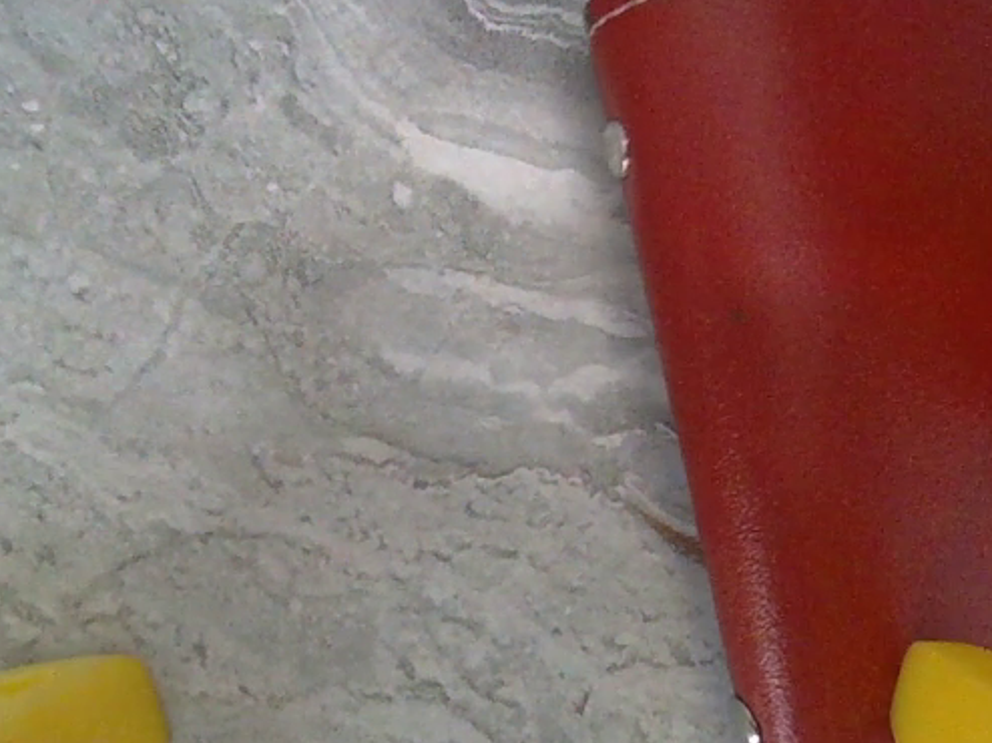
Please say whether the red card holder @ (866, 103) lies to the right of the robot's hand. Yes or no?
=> Yes.
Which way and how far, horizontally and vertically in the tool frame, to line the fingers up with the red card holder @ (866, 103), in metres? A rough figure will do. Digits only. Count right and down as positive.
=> 0.04, -0.06
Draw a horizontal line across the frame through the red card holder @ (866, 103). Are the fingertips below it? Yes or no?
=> Yes.
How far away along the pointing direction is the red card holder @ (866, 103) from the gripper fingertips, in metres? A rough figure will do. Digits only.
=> 0.02
